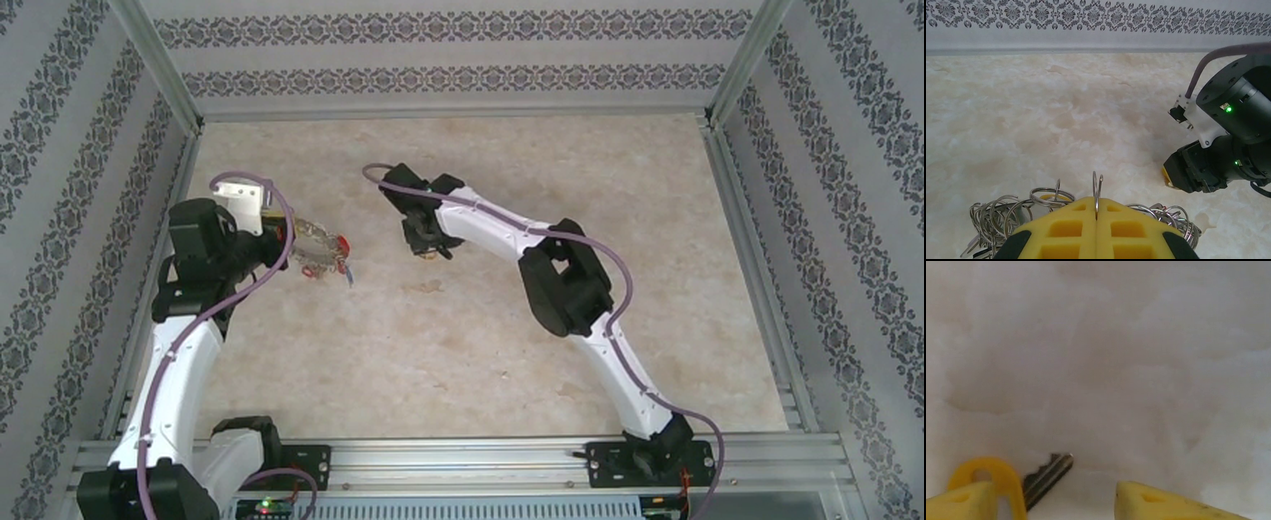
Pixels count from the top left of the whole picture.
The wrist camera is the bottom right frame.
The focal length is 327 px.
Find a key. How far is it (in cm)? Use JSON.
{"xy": [1048, 474], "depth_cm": 9.9}
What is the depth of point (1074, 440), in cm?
9.8
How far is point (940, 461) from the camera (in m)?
0.10
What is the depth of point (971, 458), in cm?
9.6
